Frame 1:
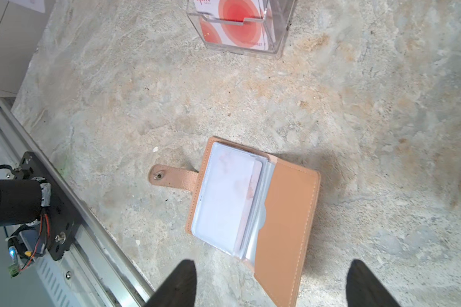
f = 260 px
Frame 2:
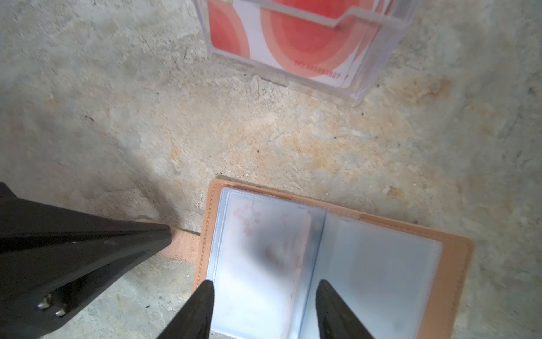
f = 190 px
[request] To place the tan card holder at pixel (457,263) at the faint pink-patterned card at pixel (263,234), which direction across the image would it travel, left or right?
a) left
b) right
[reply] a
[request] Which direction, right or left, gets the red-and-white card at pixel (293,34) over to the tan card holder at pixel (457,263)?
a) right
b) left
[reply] a
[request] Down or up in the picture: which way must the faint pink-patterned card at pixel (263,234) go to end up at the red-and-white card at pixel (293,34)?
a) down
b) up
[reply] b
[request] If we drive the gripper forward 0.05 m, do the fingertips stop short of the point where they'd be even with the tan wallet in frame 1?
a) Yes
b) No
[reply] a
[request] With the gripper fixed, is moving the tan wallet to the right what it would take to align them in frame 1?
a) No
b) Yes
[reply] a
